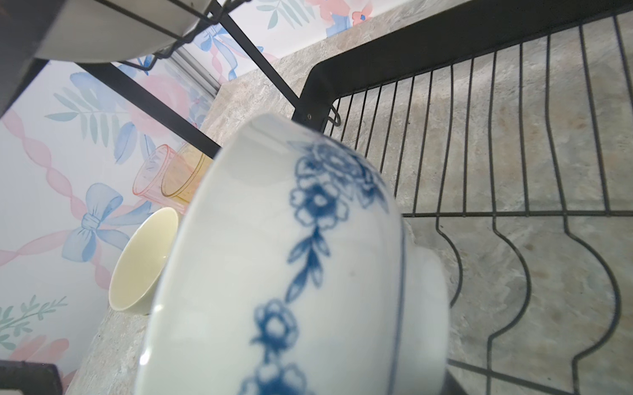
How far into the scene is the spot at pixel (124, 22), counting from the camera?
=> 12.4 cm
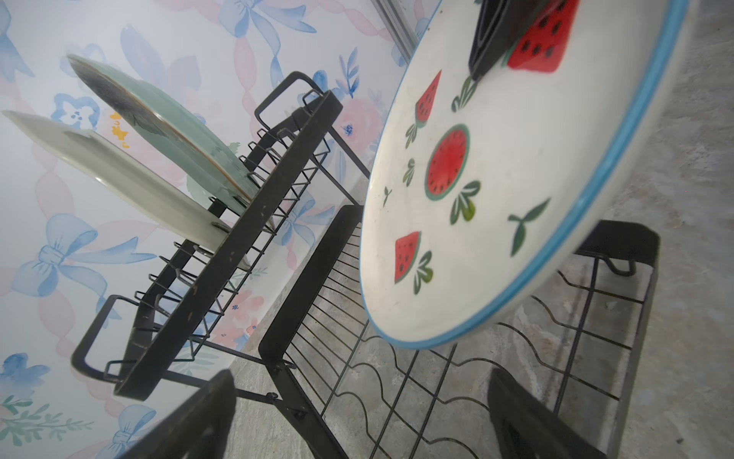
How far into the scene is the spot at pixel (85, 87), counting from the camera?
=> 41.8 cm
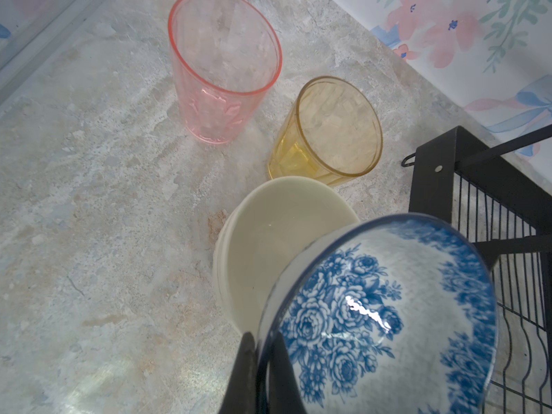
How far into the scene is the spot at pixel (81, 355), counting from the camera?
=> 16.0 cm
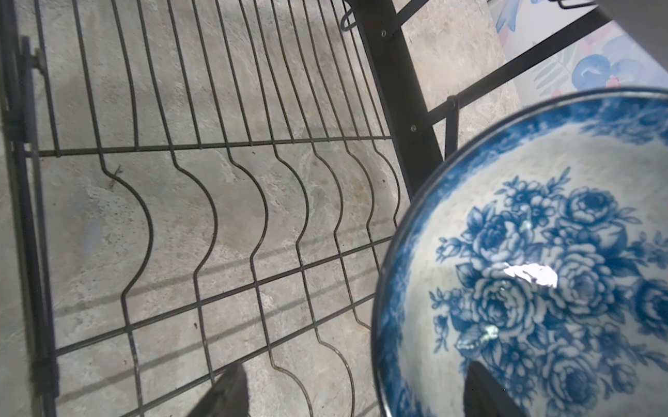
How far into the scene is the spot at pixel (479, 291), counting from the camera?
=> 12.4 cm
